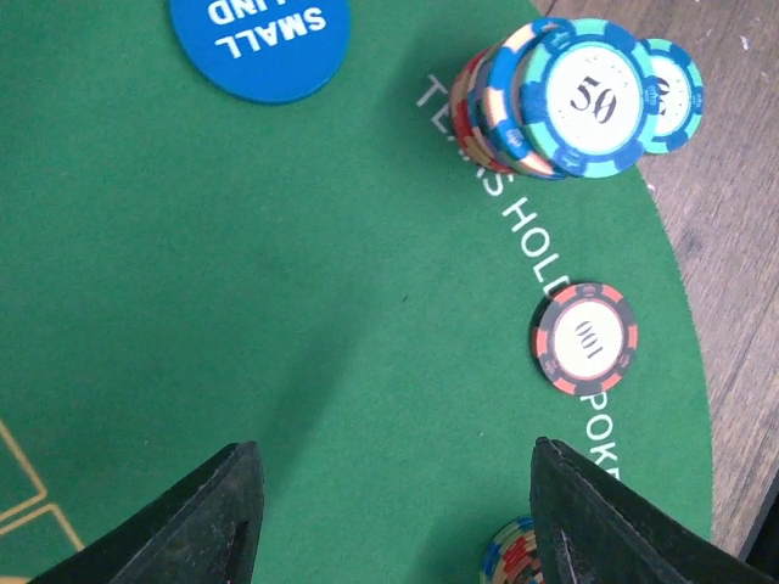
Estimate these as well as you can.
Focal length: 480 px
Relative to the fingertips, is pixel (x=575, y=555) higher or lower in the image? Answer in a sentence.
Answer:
Pixel (x=575, y=555) is lower in the image.
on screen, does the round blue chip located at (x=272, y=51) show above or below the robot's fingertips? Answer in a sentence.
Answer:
In the image, the round blue chip located at (x=272, y=51) is above the robot's fingertips.
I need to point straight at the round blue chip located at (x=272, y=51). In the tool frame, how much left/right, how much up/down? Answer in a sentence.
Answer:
Shift 1.4 inches left and 3.1 inches up.
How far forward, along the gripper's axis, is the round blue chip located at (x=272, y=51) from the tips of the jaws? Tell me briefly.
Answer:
3.1 inches or so.
